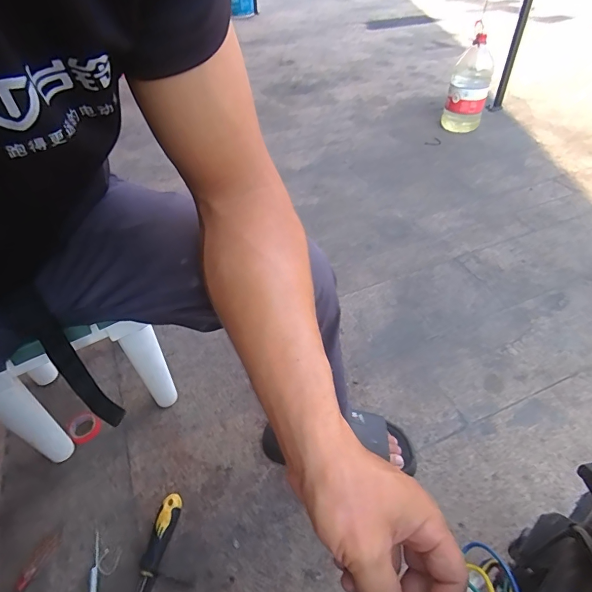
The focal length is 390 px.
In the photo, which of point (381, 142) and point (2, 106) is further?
point (381, 142)

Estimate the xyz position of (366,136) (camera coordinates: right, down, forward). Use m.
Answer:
(0.277, -0.624, 1.533)

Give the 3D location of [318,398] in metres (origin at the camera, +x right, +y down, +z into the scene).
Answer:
(0.014, 0.067, 0.256)

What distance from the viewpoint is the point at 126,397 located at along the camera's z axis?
0.780 meters

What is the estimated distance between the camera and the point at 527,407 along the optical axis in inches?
30.08

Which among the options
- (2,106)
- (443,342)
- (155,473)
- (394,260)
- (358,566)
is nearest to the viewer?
(2,106)

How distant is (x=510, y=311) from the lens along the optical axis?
0.930 metres

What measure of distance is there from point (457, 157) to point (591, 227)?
0.489 metres

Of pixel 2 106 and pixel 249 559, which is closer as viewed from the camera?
pixel 2 106

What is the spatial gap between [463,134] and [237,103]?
150.4 cm

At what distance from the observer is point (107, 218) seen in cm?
44.3

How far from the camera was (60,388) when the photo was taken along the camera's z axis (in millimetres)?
793

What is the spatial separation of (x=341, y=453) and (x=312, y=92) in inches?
78.34

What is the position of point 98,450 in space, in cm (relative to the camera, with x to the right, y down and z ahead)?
(-35.5, 27.7, 70.1)

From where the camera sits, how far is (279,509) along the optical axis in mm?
637

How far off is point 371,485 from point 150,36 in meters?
0.284

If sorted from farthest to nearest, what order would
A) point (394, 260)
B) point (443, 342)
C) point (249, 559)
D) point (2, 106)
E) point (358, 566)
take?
point (394, 260) → point (443, 342) → point (249, 559) → point (358, 566) → point (2, 106)

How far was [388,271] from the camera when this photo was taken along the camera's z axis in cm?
102.1

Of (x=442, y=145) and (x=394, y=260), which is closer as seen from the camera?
(x=394, y=260)

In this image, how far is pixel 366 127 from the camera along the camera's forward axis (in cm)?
161.8

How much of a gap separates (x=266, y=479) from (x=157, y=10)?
0.655 meters

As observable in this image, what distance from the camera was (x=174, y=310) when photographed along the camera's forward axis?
0.410 m

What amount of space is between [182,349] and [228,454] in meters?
0.258
